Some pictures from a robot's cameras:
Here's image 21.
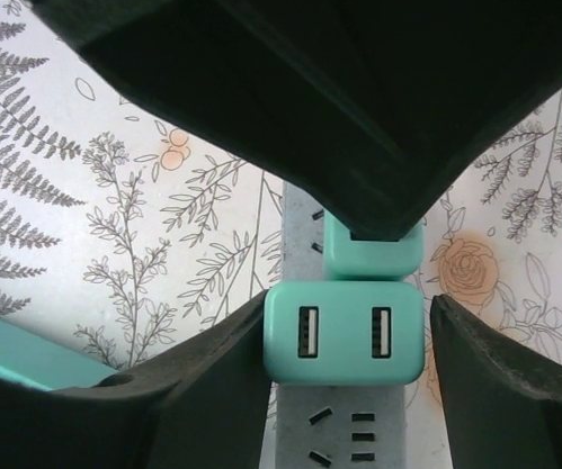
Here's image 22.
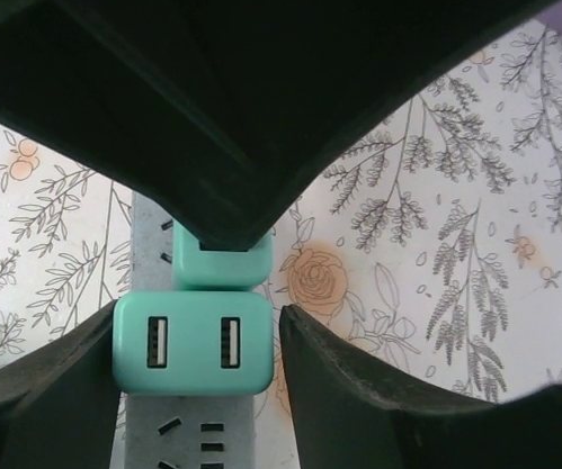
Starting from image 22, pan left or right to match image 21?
Left

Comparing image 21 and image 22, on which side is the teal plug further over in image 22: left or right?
Left

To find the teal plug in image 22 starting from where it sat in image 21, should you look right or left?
Left

